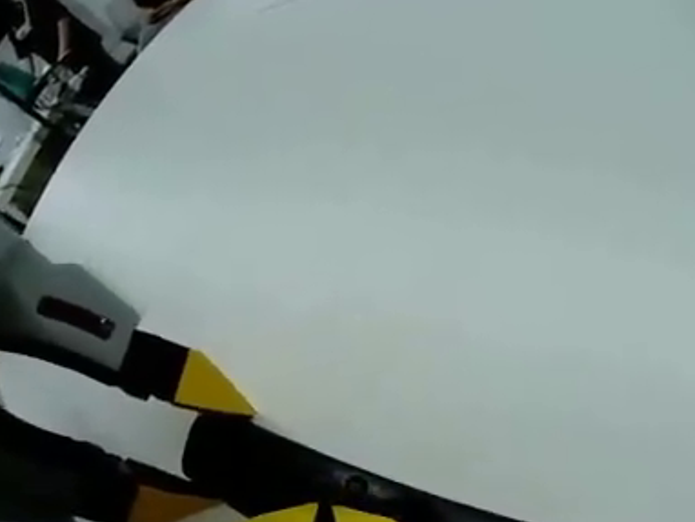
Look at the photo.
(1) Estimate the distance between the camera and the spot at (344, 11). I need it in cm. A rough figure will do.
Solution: 32
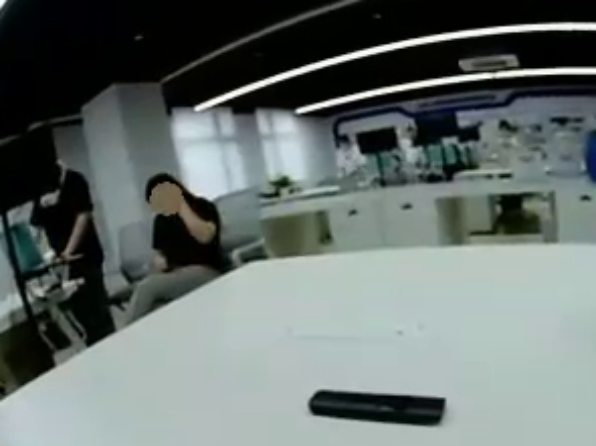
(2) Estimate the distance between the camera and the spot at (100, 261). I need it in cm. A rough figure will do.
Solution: 238
